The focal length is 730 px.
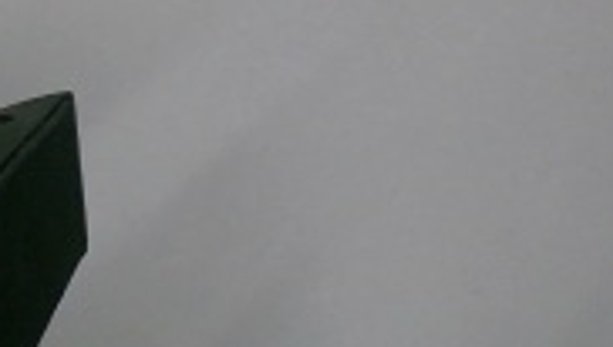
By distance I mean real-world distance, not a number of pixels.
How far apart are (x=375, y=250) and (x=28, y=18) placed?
11.4 centimetres

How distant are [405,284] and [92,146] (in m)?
0.09

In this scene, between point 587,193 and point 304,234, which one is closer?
point 304,234

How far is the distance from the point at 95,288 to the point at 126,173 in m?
0.03

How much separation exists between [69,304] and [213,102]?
0.07 m

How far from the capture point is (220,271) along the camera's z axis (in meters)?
0.18

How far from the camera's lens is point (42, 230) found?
0.292 ft

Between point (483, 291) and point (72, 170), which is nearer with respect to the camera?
point (72, 170)

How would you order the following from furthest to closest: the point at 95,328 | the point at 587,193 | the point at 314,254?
the point at 587,193 → the point at 314,254 → the point at 95,328

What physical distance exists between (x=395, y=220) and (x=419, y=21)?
2.83 inches

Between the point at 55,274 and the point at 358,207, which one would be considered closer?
the point at 55,274

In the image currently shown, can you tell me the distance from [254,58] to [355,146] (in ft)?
0.13

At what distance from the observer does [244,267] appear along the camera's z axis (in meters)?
0.18

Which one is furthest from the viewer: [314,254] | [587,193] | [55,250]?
[587,193]

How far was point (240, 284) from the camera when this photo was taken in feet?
0.59

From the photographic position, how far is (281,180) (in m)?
0.20

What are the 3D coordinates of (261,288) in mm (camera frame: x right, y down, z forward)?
(-11, 28, 180)

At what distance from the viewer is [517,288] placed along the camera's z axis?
197 millimetres

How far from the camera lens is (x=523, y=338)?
0.19m

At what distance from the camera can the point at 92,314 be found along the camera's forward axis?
0.17 m

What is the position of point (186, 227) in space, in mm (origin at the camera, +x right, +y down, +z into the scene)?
(-30, 13, 183)

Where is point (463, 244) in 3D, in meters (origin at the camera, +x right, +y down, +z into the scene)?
(0.042, 0.019, 0.199)

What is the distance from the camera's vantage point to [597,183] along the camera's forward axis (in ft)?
0.72
